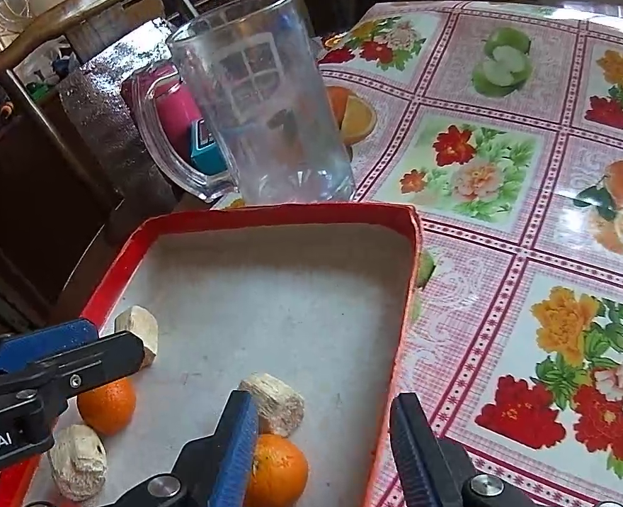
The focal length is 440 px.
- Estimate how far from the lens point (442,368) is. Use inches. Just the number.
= 7.8
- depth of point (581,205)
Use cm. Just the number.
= 23.8
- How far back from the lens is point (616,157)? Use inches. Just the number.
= 9.8
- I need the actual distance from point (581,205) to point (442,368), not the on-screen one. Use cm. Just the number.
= 14.4
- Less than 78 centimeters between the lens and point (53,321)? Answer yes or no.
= yes
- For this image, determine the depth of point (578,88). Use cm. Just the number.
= 28.6
